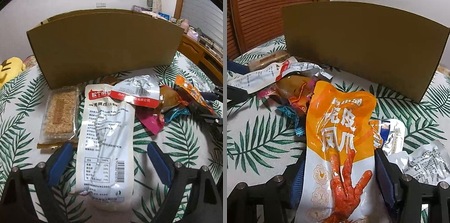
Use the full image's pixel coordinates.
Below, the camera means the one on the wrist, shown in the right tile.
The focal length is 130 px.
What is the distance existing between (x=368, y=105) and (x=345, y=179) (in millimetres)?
77

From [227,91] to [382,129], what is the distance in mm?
196

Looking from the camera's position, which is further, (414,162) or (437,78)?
(437,78)

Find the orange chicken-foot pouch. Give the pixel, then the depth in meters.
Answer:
(341, 148), 0.105 meters

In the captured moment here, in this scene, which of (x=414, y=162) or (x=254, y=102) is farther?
(x=254, y=102)

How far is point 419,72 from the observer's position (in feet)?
0.495

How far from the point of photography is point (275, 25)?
0.714 metres

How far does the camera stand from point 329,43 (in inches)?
8.37

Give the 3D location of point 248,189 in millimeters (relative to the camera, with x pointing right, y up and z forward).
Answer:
(-57, -48, 60)

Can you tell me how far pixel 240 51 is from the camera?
604 mm

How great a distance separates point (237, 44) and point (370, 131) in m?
0.893

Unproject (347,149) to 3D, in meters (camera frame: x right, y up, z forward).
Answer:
(0.007, -0.031, 0.106)

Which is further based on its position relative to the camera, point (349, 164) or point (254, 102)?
point (254, 102)

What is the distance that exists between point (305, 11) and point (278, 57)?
109 millimetres

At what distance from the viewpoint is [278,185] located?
6.6 cm

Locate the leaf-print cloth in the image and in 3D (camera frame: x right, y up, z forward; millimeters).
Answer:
[243, 139], at (-120, -33, 135)

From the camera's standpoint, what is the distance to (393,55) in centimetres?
16.0

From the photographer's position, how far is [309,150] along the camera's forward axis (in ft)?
0.338

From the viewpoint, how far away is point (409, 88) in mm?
176
